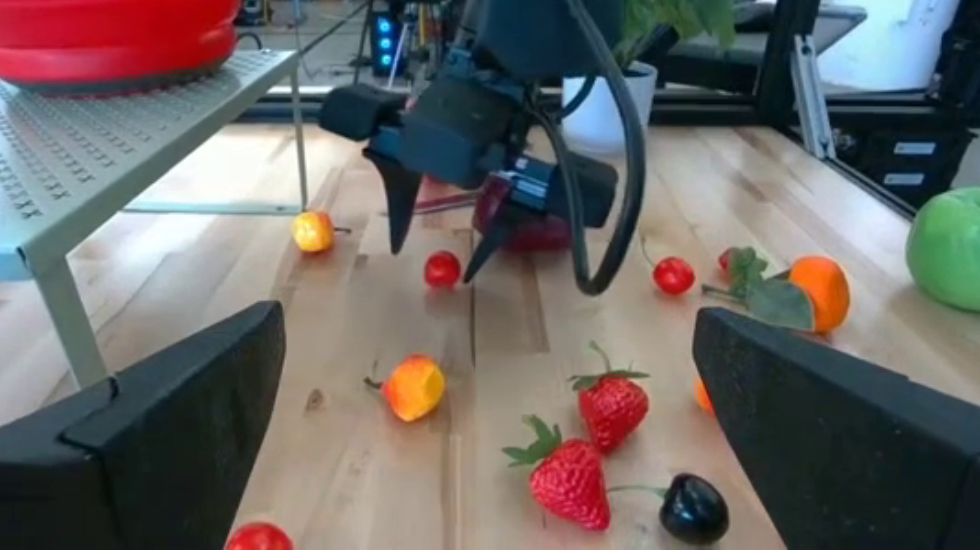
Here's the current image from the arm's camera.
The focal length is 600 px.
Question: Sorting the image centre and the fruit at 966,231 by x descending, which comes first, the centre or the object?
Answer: the object

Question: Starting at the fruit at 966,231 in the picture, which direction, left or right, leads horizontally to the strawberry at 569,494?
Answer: left

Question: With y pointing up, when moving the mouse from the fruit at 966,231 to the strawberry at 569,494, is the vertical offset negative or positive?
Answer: negative

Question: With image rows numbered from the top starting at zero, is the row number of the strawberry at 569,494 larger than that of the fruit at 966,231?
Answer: yes

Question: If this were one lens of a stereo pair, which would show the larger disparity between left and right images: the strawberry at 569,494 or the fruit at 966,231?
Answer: the strawberry

